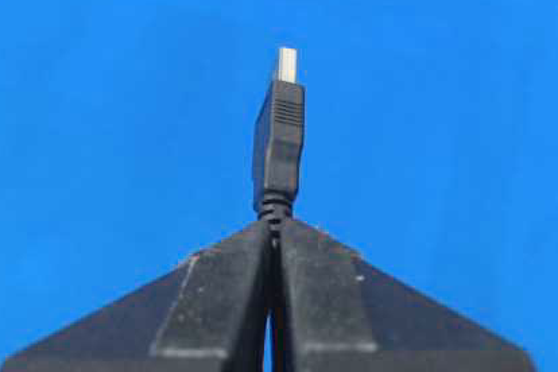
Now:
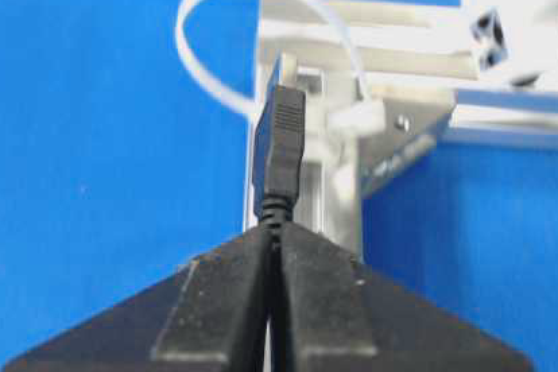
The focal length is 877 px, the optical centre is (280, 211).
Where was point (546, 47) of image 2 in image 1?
out of view
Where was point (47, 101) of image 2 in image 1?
[504, 88]
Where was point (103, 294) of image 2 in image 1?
[555, 257]
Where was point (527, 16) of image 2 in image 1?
out of view
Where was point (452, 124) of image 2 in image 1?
out of view
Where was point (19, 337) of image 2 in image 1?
[486, 276]
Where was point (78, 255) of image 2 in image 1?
[533, 220]
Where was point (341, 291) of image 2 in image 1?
on the gripper
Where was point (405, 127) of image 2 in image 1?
out of view
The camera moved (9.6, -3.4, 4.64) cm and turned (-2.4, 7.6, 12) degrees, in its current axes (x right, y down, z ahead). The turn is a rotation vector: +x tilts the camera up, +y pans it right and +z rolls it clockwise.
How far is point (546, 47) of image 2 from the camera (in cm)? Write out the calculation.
Match in image 1: out of view, so can't triangulate
Estimated depth ≈ 15.1 cm
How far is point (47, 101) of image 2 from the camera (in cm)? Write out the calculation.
Match in image 1: (504, 88)
Lens distortion: small
With the camera's turn undone = (504, 88) rotated by (2.4, -7.6, -12) degrees = (352, 22)
Disparity in x = 352 - 47 = 305 px
Pixels from centre = 352 - 280 = 72 px
Depth = (focal length × move right - pixels from centre × move ahead) / disparity = (877 × 9.6 - 72 × 4.64) / 305 = (8419.2 - 334.08) / 305 = 8085.12 / 305 = 26.5 cm
